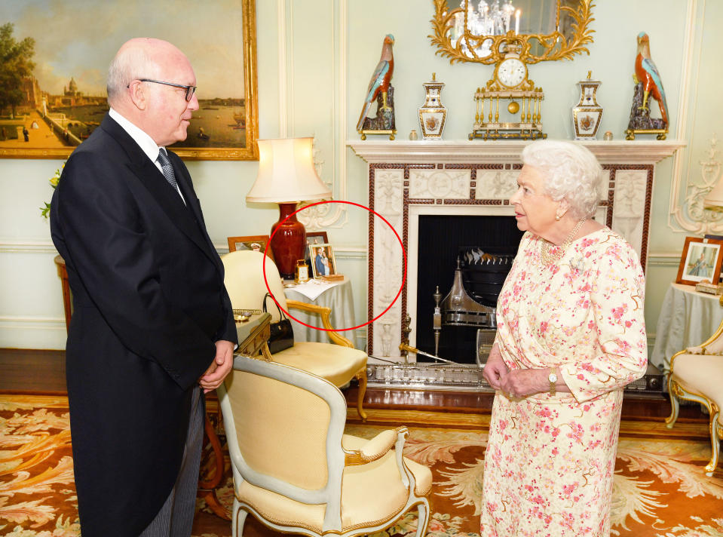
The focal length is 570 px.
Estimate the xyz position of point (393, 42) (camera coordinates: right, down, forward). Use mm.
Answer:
(224, -1562, 3918)

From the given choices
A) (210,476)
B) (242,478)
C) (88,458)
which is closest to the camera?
(88,458)

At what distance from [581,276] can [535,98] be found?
279 centimetres

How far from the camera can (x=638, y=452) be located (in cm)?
290

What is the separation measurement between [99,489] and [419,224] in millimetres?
3120

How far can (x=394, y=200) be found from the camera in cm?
402

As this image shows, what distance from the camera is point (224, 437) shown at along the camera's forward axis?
303 centimetres

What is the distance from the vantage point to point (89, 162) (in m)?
1.33

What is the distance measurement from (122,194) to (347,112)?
296 centimetres

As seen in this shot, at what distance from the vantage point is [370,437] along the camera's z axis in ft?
10.0

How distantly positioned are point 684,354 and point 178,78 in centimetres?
288

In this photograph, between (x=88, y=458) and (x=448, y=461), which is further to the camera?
(x=448, y=461)

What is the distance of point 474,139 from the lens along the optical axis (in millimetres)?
3977

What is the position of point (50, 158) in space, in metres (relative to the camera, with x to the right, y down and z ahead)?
(-2.38, -0.84, 4.34)

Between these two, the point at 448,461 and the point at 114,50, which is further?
the point at 114,50

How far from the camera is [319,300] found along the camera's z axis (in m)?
3.58

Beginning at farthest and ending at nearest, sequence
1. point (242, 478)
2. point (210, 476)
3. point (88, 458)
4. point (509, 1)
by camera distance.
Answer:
point (509, 1)
point (210, 476)
point (242, 478)
point (88, 458)

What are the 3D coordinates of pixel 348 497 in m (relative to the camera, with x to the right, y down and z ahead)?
(-0.04, 0.68, 1.67)

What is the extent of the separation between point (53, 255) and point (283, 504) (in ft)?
12.1

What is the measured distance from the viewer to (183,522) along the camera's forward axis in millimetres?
1757

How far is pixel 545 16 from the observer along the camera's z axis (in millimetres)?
3824

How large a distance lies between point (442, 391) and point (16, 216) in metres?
3.55
